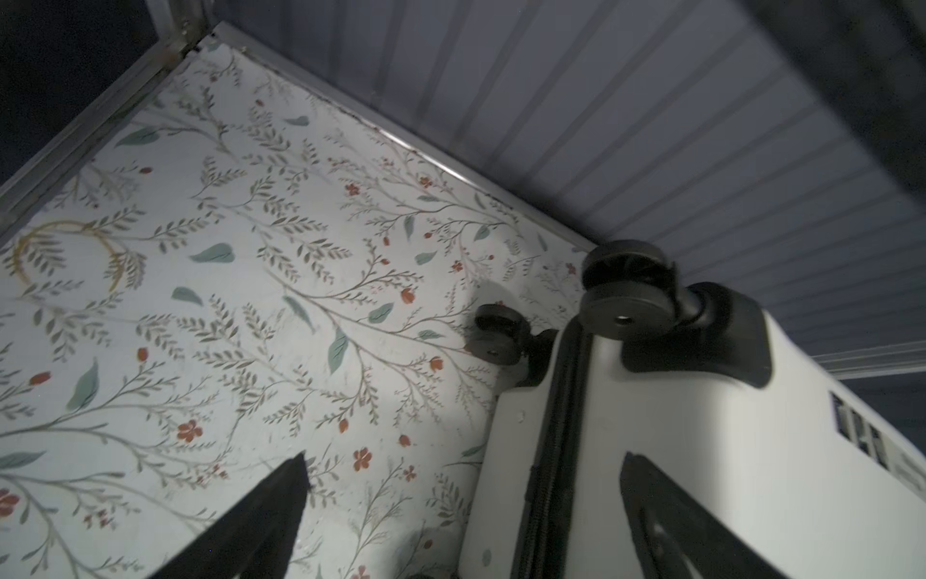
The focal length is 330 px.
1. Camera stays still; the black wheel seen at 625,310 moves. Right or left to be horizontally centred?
left
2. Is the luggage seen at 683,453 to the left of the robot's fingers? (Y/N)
N
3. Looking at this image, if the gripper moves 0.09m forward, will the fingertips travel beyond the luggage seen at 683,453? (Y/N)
Y
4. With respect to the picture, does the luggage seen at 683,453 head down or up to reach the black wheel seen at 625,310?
up
